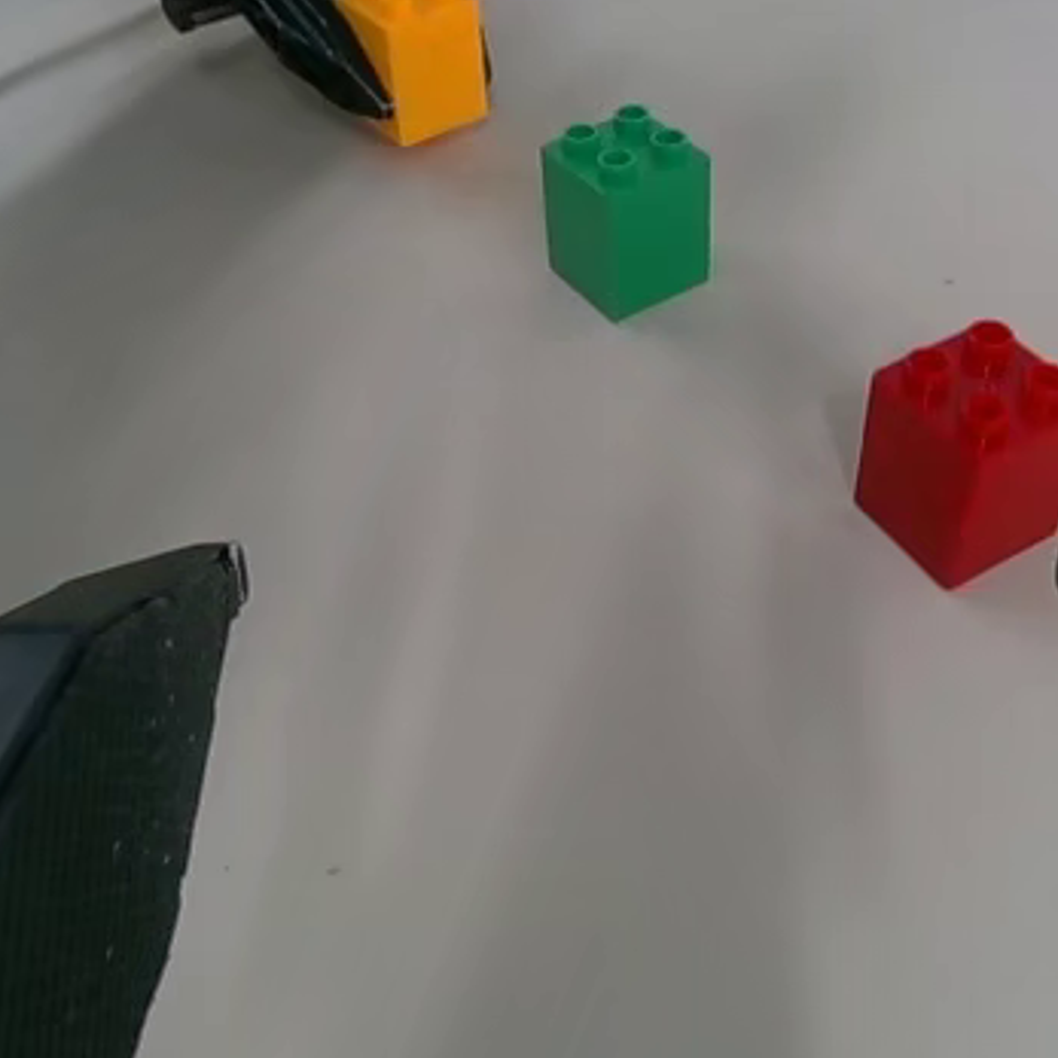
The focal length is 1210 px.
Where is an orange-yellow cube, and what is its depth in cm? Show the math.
Pixel: (413, 16)
Edge pixels: (374, 62), (480, 23)
Span in pixels = √((480 - 374)² + (62 - 23)²) = 113 px
Actual span ≈ 3.4 cm
Distance from the camera = focal length · actual span / span in pixels = 1210 · 3.4 / 113 = 36.4 cm
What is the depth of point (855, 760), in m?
0.218
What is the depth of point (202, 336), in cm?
32.4
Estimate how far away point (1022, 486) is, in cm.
23.2
